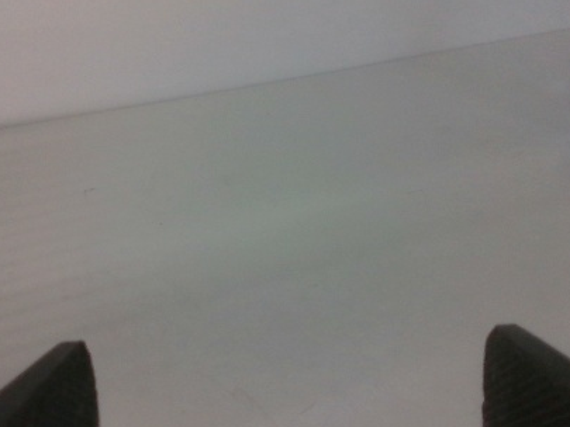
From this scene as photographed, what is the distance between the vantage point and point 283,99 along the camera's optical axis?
2.094 feet

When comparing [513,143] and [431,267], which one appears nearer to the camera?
[431,267]

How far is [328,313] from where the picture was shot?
1.404 ft

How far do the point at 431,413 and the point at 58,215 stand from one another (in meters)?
0.32

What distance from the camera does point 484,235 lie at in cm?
49.0

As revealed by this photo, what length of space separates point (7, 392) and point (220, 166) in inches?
18.32

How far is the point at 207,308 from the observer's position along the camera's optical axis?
430 mm

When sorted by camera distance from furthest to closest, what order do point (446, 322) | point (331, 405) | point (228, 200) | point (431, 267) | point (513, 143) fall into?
point (513, 143), point (228, 200), point (431, 267), point (446, 322), point (331, 405)

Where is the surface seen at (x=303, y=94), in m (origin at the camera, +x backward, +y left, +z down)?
(-0.646, -0.019, -0.120)

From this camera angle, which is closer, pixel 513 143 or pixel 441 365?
pixel 441 365

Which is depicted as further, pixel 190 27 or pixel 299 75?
pixel 299 75

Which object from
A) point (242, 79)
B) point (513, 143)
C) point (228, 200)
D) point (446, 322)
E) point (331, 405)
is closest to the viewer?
point (331, 405)

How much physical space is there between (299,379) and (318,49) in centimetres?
38.6

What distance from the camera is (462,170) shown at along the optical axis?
0.55 meters

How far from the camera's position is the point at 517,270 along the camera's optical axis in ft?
1.51

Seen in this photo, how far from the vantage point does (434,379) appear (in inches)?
15.36

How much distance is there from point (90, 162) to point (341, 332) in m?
0.28

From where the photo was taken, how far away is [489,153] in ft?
1.88

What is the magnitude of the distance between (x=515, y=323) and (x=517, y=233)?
9.2cm

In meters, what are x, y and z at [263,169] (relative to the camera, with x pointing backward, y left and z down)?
(-0.550, 0.018, -0.038)

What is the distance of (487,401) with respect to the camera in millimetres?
117

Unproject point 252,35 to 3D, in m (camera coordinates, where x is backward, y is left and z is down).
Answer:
(-0.623, 0.032, -0.174)

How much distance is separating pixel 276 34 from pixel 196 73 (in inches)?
3.48
